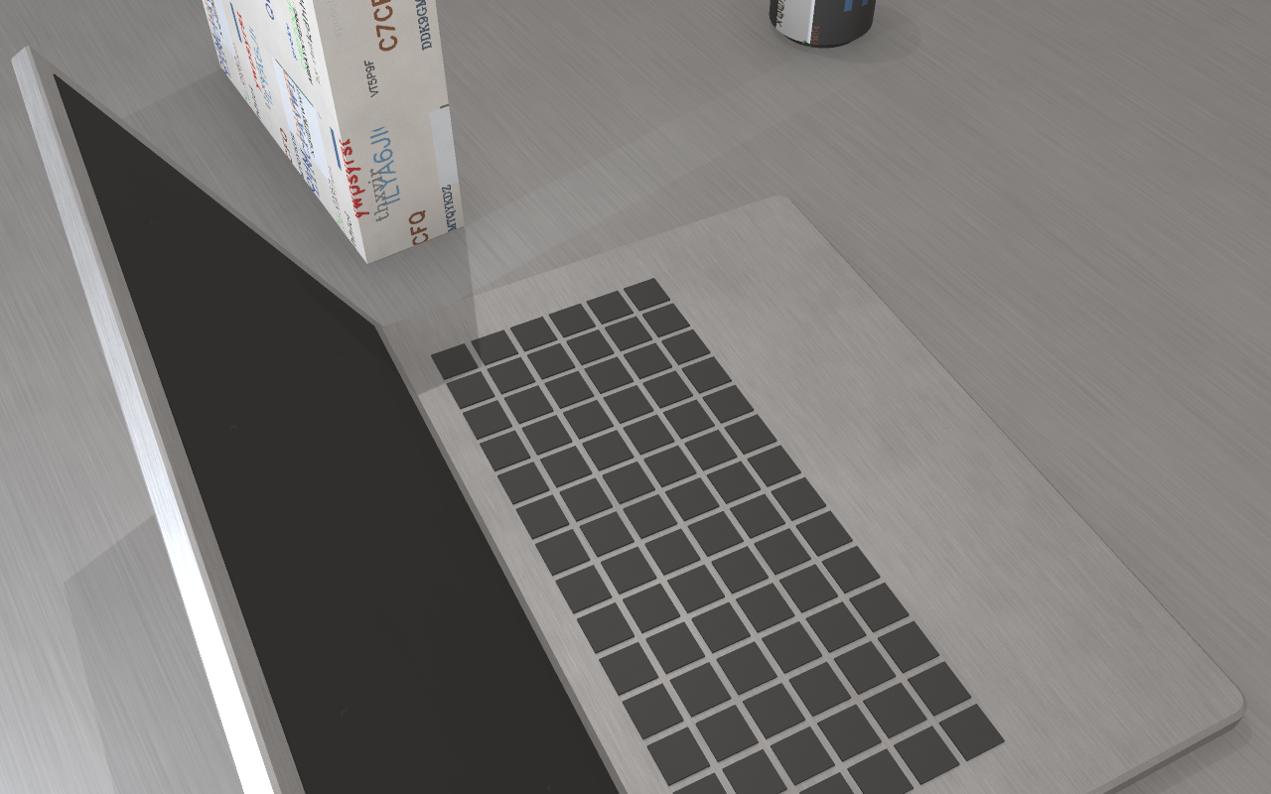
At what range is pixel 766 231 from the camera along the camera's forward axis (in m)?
0.62

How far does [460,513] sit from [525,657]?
7.2 cm

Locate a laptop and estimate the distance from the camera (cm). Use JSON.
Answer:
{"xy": [603, 519], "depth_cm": 50.6}

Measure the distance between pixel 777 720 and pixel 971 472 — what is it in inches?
5.56

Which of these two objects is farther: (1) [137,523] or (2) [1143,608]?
(1) [137,523]

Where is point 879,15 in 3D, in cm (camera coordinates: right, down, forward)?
(14.7, -23.0, 77.5)

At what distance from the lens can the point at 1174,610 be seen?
49.3 cm

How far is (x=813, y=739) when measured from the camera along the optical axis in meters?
0.44

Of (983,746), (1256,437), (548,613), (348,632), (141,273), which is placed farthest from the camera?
(1256,437)

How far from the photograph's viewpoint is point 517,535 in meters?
0.50

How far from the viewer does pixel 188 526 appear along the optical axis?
0.960 feet

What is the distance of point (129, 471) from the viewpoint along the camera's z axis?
539 mm

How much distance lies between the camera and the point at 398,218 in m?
0.62

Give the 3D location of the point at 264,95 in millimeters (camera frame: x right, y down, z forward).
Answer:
(-193, -157, 668)

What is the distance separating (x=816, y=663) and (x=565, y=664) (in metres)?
0.09

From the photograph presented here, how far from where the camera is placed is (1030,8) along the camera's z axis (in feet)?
2.56

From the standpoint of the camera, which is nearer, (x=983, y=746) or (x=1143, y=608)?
(x=983, y=746)

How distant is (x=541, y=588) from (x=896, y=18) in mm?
458
